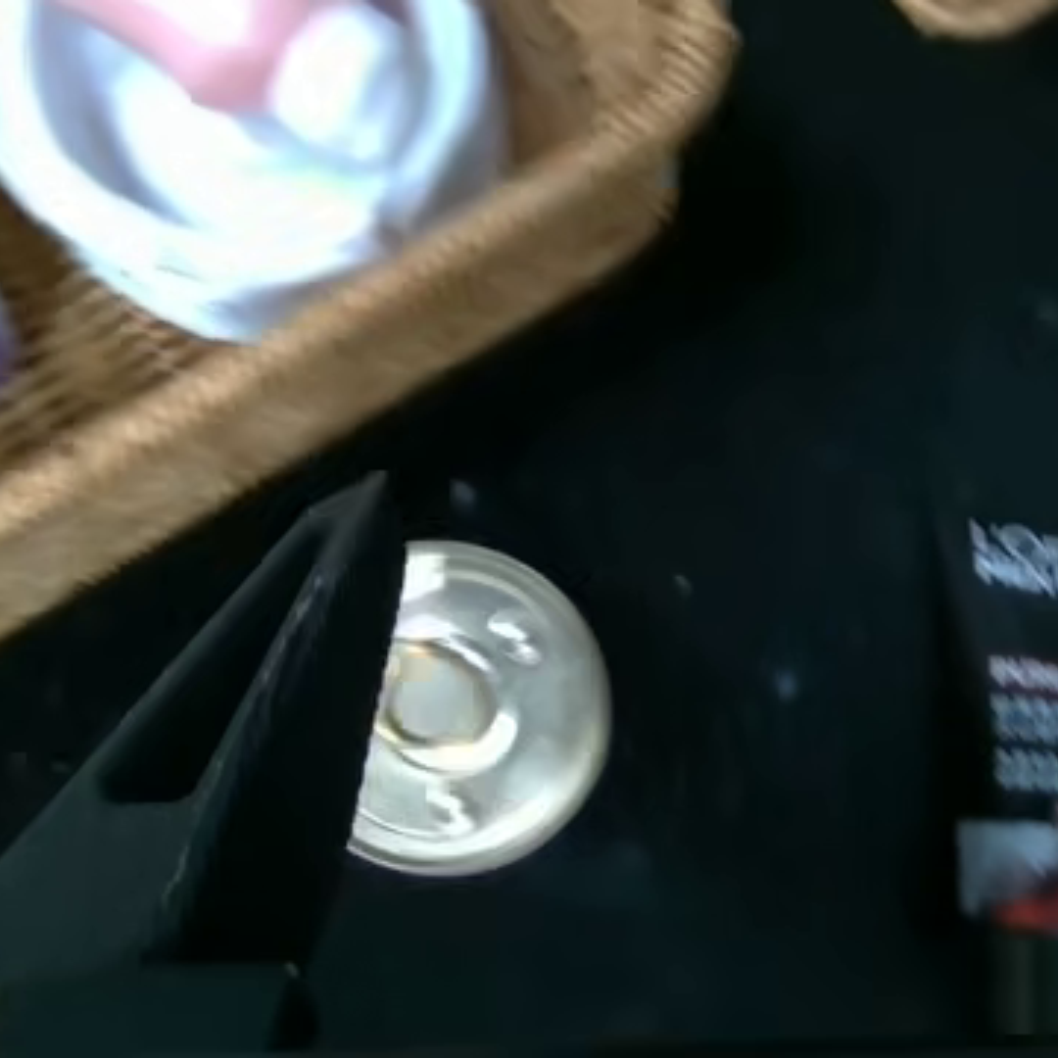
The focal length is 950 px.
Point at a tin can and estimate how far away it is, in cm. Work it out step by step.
Location: (486, 759)
Edge pixels: (462, 874), (524, 566)
Size in pixels = sqrt((524 - 462)^2 + (874 - 566)^2) = 314 px
Real size: about 6.2 cm
Distance from the camera = focal length * real size / size in pixels = 950 * 6.2 / 314 = 18.8 cm
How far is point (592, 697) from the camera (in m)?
0.193
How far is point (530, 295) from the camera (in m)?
0.223
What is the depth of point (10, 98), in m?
0.179
